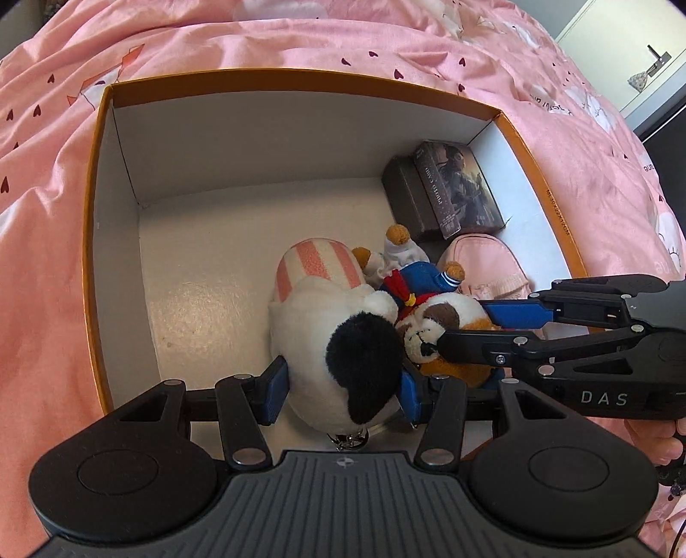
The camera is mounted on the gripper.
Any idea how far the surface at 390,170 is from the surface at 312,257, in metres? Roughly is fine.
About 0.15m, straight-line.

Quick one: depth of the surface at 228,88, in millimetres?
I'd estimate 139mm.

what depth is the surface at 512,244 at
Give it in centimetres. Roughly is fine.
Roughly 25cm.

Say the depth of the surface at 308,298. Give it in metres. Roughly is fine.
It's roughly 0.14m from the lens.

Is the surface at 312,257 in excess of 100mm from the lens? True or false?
true

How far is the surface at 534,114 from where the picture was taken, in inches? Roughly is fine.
The camera is 12in from the surface at 534,114.

